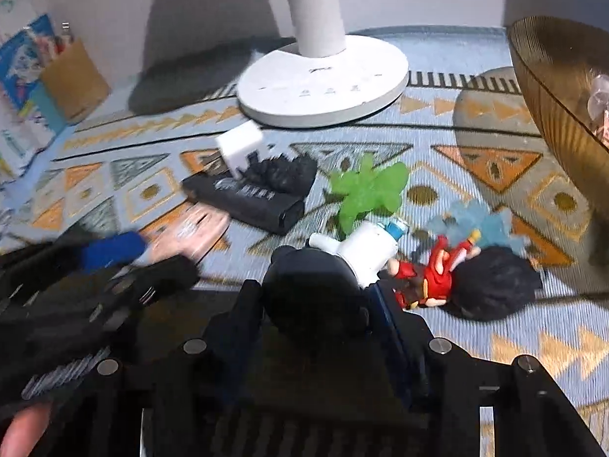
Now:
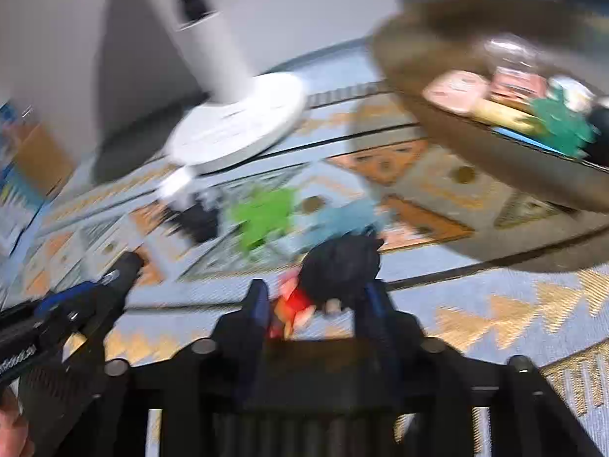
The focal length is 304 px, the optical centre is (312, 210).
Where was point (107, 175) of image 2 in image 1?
[148, 106]
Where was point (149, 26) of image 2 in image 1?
out of view
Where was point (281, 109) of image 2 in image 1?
[384, 78]
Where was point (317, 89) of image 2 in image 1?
[416, 67]
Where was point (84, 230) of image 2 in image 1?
[116, 163]
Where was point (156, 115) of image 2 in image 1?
[216, 51]
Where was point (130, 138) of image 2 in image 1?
[180, 70]
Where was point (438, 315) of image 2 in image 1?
[540, 338]
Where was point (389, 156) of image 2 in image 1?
[498, 162]
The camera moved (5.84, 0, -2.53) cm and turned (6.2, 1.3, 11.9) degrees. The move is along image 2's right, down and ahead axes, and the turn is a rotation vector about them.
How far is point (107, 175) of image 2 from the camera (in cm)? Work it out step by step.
In image 1: (148, 106)
Lens distortion: too large to triangulate
Depth ≈ 34.9 cm
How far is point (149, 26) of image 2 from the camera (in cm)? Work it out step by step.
In image 1: out of view, so can't triangulate
Depth ≈ 29.3 cm
